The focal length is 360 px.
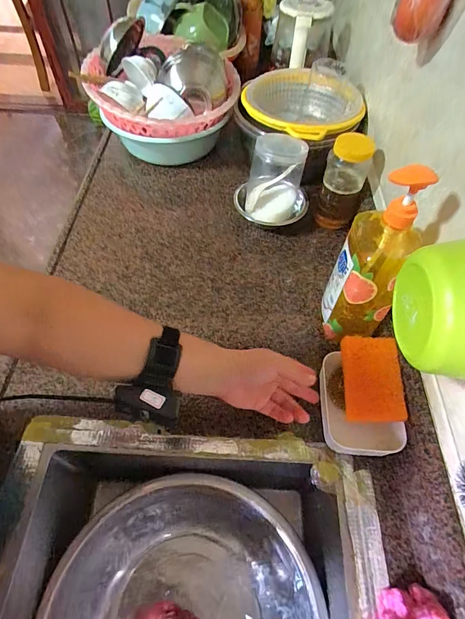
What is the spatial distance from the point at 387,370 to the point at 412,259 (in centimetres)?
21.8

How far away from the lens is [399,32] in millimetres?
547

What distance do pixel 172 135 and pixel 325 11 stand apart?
531 millimetres

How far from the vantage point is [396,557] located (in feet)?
1.44

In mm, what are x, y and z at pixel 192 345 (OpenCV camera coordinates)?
(-47, 43, 424)

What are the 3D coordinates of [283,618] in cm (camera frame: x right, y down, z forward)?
(7.8, 47.2, 53.2)

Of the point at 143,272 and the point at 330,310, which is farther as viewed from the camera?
the point at 143,272

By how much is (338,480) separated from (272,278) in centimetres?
36.2

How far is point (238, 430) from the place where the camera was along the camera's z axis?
521 mm

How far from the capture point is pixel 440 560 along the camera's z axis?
1.298 feet

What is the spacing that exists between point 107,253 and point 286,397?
45.4 cm

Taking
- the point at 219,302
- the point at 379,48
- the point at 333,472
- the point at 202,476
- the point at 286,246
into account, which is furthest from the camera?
the point at 379,48

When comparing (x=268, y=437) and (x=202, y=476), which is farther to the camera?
(x=202, y=476)

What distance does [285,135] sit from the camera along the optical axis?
0.72m

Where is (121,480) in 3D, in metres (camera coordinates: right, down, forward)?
(-0.177, 0.274, 0.564)

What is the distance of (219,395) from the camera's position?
44.0 centimetres

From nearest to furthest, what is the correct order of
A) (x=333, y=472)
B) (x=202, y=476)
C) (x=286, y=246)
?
1. (x=333, y=472)
2. (x=202, y=476)
3. (x=286, y=246)

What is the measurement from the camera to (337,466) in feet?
1.64

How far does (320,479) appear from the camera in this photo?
49.6 centimetres

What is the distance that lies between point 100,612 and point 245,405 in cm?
40.2

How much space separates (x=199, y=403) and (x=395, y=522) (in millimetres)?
307

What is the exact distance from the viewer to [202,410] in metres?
0.53

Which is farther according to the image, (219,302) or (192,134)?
(192,134)
